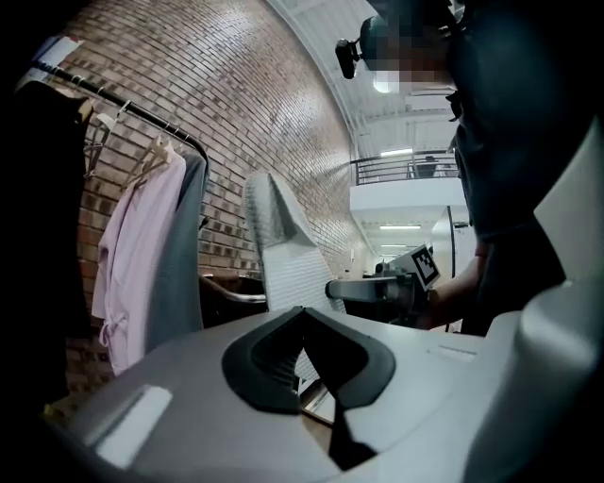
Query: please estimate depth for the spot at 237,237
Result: 0.794 m or so.
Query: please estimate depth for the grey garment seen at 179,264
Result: 0.196 m or so.
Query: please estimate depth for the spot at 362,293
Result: 0.182 m or so.
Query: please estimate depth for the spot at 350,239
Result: 3.203 m or so.
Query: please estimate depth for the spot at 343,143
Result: 2.923 m or so.
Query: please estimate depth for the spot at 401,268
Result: 0.200 m or so.
